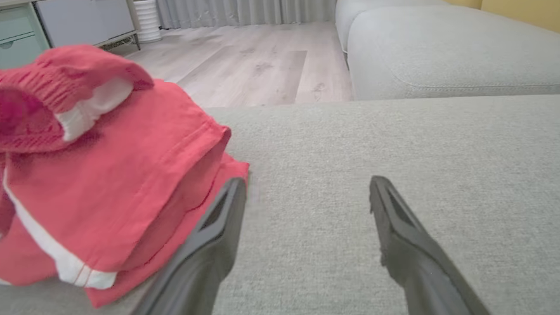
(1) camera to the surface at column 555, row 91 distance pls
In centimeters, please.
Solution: Approximately 52.4 centimeters.
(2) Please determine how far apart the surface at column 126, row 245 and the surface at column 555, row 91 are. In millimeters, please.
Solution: Approximately 711 millimeters.
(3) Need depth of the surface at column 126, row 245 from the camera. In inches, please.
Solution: Approximately 7.0 inches.
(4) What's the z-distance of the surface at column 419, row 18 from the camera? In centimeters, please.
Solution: Approximately 101.6 centimeters.
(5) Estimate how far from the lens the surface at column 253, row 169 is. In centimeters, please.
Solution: Approximately 28.3 centimeters.
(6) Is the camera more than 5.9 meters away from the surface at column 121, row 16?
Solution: No.
